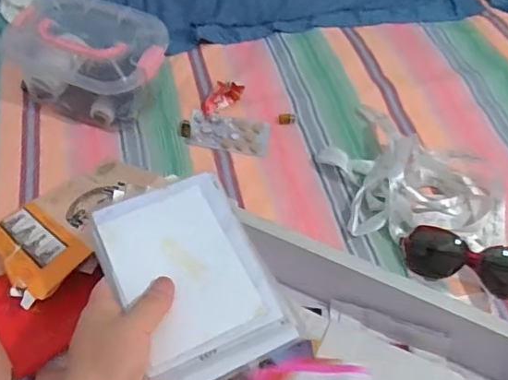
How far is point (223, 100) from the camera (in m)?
0.729
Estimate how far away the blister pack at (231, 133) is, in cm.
72.5
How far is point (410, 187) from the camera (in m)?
0.629
